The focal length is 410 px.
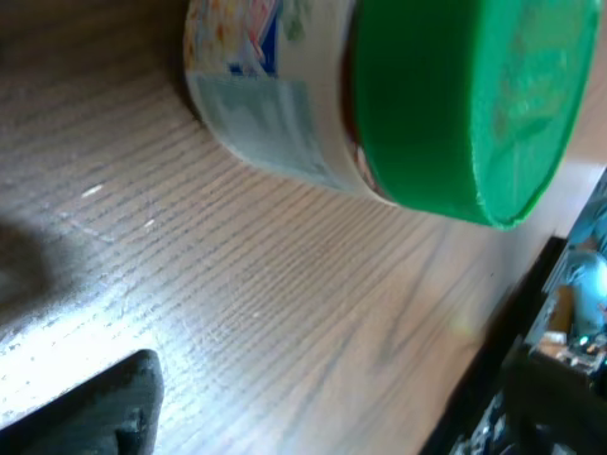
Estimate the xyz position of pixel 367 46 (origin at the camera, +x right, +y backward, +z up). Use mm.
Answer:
(11, -69, 31)

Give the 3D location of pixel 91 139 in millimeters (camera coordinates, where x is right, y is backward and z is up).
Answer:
(-51, -102, 21)

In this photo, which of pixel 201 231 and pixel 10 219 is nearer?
pixel 10 219

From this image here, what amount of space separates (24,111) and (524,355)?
0.445 metres

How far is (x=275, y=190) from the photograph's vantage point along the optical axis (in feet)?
0.489

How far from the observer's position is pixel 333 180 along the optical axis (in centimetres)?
9.5

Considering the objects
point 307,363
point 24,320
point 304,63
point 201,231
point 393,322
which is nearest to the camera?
point 304,63

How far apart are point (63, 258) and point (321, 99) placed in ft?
0.244

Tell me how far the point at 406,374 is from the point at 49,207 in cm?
25.0

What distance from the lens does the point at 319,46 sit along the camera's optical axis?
2.98 inches

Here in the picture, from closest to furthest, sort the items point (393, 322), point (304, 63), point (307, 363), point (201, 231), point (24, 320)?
point (304, 63) → point (24, 320) → point (201, 231) → point (307, 363) → point (393, 322)

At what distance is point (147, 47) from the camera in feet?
0.345

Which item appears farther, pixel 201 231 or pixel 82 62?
pixel 201 231

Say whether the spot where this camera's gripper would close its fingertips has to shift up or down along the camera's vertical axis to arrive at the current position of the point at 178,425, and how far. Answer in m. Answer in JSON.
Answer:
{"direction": "down", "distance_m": 0.035}

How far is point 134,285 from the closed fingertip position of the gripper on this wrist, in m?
0.060

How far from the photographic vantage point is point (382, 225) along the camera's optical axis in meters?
0.209

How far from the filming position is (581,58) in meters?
0.089

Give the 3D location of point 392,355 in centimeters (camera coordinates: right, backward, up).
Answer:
(5.7, -25.7, -8.1)

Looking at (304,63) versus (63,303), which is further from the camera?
(63,303)

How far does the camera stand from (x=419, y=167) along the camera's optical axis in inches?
2.84

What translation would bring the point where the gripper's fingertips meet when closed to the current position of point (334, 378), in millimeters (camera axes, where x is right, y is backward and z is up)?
(12, -118, -45)

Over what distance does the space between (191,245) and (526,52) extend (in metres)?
0.102

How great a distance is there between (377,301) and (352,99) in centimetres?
16.7

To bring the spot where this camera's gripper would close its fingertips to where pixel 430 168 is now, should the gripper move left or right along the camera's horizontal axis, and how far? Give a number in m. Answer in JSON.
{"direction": "right", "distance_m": 0.018}

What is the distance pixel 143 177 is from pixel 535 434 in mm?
110

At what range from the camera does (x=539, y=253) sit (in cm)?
50.0

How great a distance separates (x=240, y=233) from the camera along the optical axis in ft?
0.468
